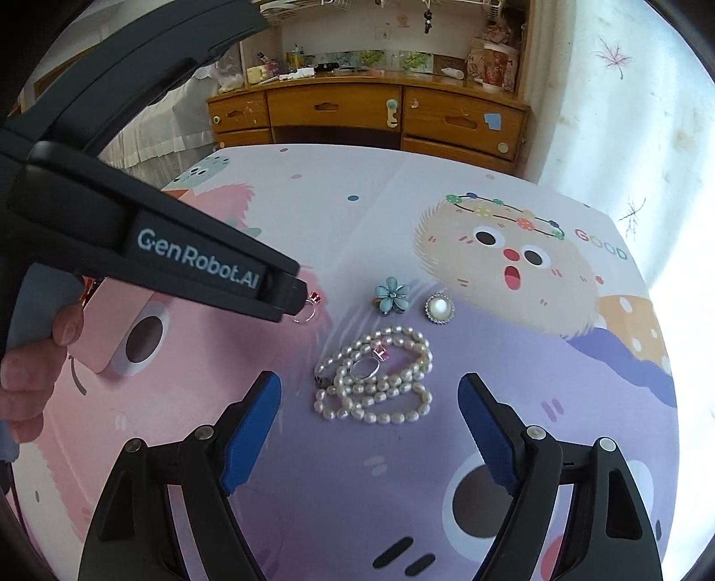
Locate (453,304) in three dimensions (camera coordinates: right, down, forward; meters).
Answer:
(0.054, -0.002, 0.171)

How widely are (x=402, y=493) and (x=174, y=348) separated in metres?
0.167

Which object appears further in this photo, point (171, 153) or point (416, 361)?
point (171, 153)

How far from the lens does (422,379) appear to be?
0.143 meters

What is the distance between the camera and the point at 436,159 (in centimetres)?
31.9

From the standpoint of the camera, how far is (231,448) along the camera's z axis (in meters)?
0.064

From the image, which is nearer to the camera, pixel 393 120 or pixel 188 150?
pixel 393 120

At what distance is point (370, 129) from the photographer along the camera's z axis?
0.728 meters

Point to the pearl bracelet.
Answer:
(376, 380)

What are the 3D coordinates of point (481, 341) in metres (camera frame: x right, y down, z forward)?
(0.068, 0.020, 0.156)

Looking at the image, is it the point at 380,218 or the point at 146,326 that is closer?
the point at 146,326

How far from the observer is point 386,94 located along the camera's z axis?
24.00 inches

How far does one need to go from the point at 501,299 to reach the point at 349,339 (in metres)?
0.108

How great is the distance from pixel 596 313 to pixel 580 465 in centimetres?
17.3

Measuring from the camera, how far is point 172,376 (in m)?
0.140

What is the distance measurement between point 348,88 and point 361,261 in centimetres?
75.9

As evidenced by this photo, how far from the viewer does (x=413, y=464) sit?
0.115 metres

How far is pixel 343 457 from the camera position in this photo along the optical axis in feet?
0.386
